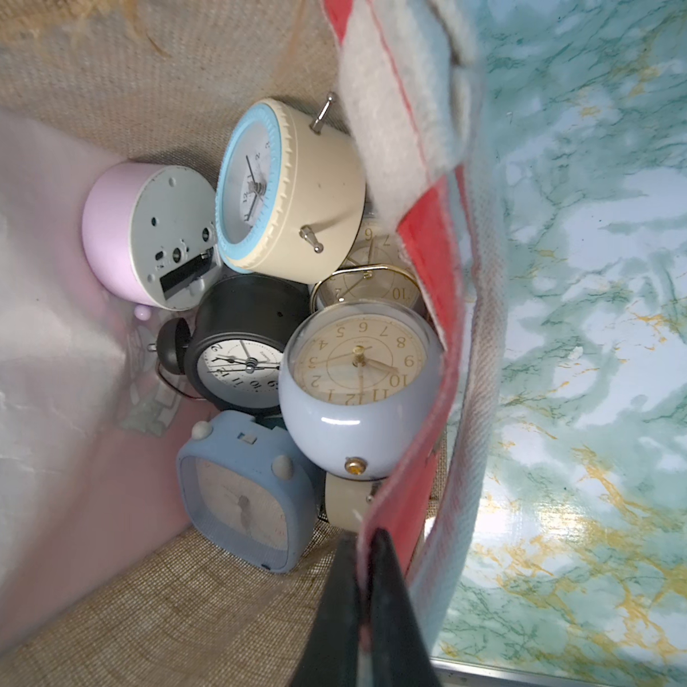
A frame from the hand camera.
Prompt: is the gripper left of the blue square clock near 248,480?
Response: No.

Prompt: Which side of the image would the cream dial near 359,361 move toward on its way to the black round clock near 252,311, the left or the right?
Response: Left.

Prompt: Looking at the frame, which way is the cream dial near 359,361 from the blue square clock near 248,480, up or down?
Response: Up.

Prompt: Will moving the gripper forward by 90 millimetres overshoot the black round clock near 252,311 at the fingertips?
Response: No.

Prompt: moving the gripper 200 millimetres forward: do the fingertips end up past the cream dial near 359,361?
Response: Yes.

Prompt: On screen, relative to the blue square clock near 248,480, is the black round clock near 252,311 up or down?
Response: Up.

